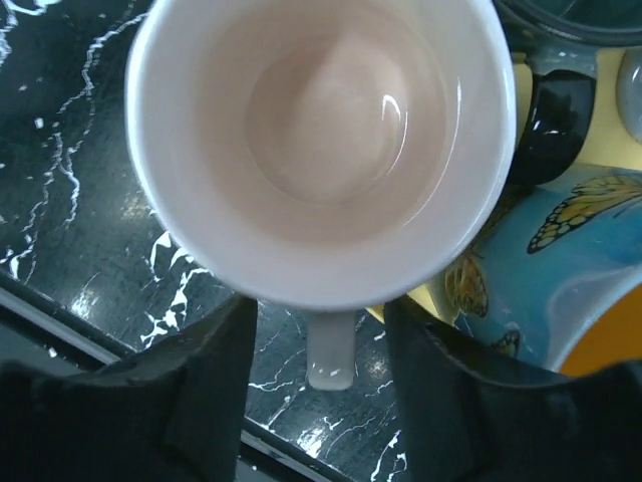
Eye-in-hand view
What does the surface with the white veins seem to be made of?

It looks like dark polished marble or a similar stone.

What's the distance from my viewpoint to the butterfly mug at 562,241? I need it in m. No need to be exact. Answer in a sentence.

The butterfly mug at 562,241 sits 0.09 meters from the camera.

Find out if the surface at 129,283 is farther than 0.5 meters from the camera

Nope

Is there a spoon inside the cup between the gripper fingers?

No, it has no spoon.

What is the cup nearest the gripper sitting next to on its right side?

Other mugs, including one with butterflies

